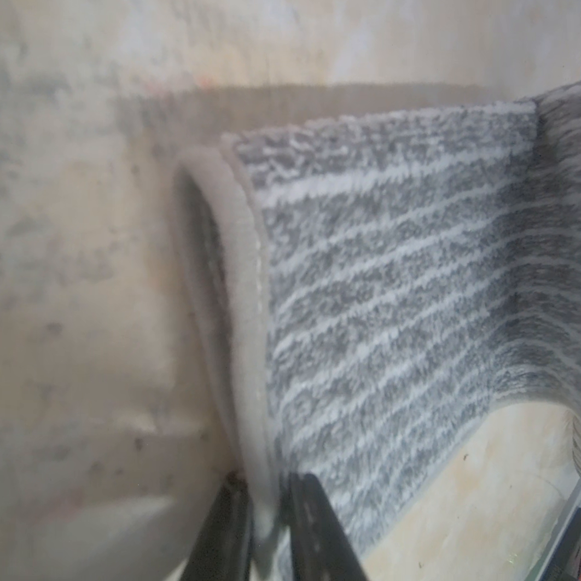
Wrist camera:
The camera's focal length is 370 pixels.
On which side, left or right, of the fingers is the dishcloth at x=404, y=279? right
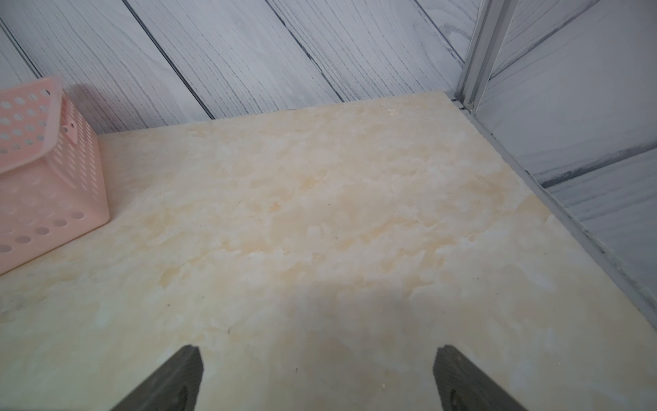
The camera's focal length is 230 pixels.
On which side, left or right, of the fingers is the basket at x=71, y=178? left
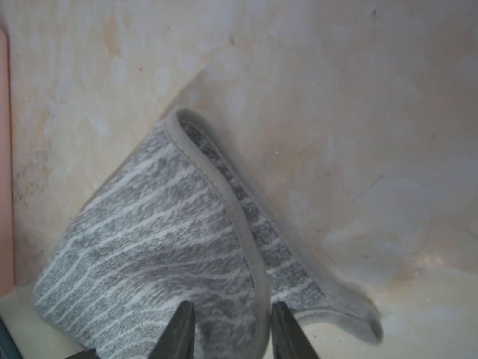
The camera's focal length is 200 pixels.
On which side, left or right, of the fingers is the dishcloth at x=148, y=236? left
